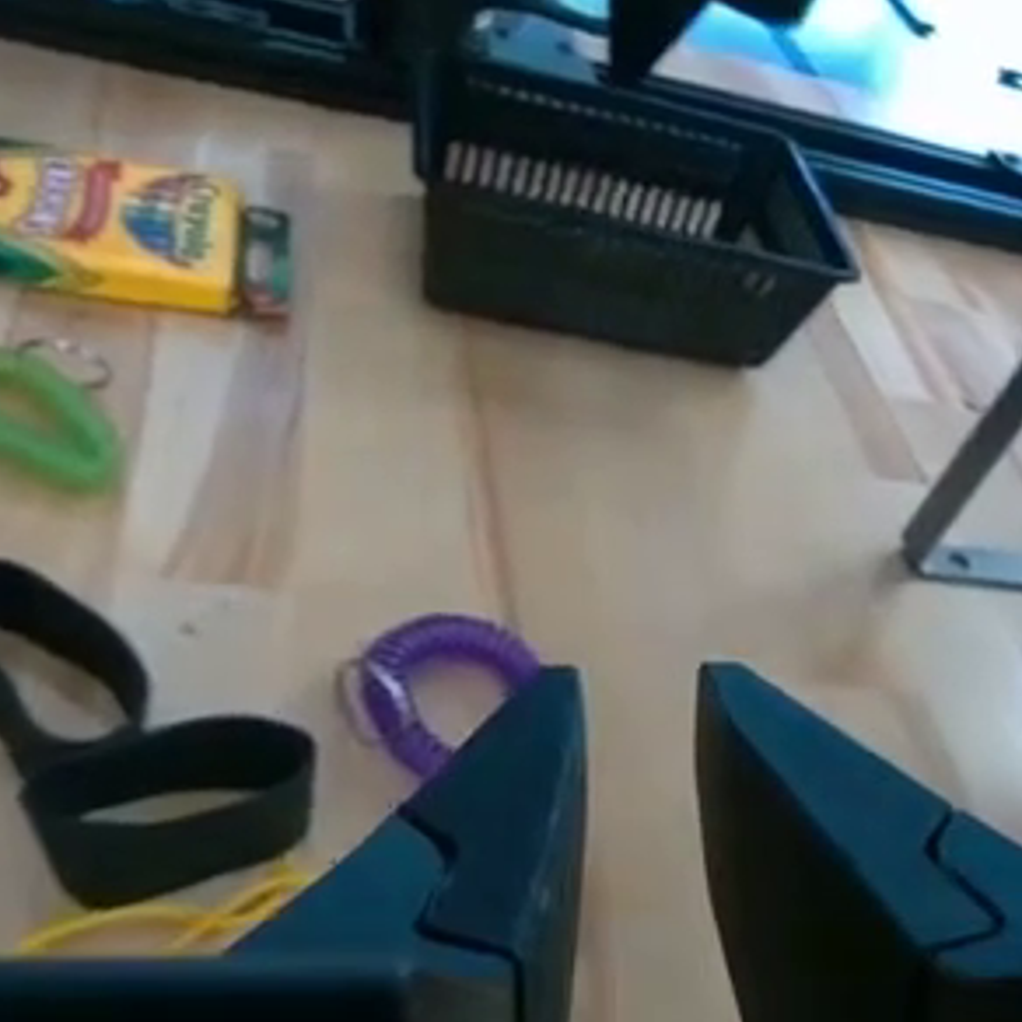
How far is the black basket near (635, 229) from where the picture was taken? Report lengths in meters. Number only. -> 0.375
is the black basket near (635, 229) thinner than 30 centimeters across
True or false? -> true
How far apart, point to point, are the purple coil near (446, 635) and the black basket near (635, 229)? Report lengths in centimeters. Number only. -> 16.6
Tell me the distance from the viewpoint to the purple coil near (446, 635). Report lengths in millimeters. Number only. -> 280
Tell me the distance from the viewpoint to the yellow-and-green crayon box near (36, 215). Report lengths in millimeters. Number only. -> 352
